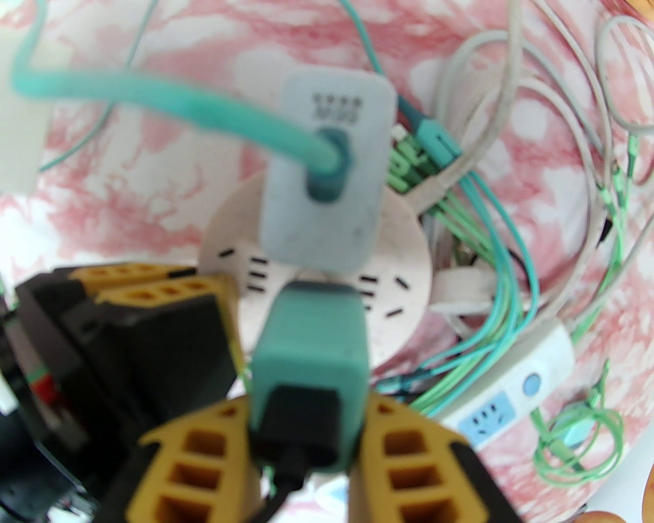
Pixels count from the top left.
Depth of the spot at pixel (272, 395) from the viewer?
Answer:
6.6 cm.
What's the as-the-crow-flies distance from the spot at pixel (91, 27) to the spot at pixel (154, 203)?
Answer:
12.9 cm.
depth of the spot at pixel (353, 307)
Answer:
9.5 cm.
